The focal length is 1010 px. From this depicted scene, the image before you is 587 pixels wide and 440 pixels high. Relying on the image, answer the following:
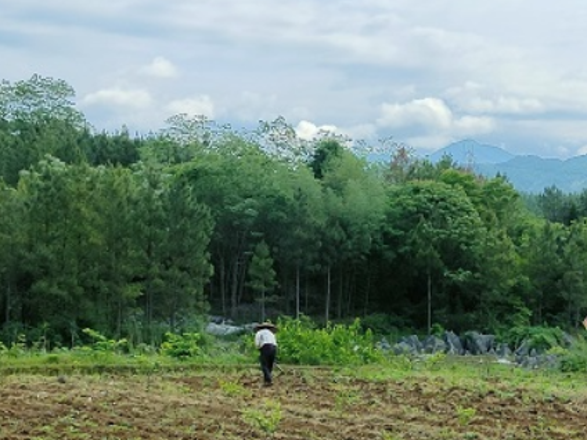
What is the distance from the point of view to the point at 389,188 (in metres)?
54.7

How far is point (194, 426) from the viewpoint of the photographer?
1640 centimetres

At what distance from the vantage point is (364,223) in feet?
163

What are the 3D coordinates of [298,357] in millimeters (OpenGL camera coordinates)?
(139, -3966, -29242)

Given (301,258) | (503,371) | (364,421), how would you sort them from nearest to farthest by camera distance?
(364,421) < (503,371) < (301,258)

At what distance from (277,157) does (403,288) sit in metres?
10.3

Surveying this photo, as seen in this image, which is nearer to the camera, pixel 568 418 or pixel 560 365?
pixel 568 418

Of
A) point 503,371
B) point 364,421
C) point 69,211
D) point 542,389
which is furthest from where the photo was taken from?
point 69,211

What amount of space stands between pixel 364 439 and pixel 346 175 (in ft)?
125

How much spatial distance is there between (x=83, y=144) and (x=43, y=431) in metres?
51.0

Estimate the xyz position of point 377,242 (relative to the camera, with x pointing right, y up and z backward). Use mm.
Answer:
(4219, -1149, -51072)

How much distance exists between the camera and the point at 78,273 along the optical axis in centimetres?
3551

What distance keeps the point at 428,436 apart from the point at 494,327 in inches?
1294

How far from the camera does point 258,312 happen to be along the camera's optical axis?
167 feet

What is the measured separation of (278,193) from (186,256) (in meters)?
12.0

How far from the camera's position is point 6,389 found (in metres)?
21.0

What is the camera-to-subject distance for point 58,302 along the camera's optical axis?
118 ft

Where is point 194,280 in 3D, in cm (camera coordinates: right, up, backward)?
(-375, -228, -3844)

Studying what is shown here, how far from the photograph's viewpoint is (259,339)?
2358 cm

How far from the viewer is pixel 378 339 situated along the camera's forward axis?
156 feet

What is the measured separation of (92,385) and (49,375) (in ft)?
10.2

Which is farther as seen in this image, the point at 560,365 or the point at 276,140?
the point at 276,140
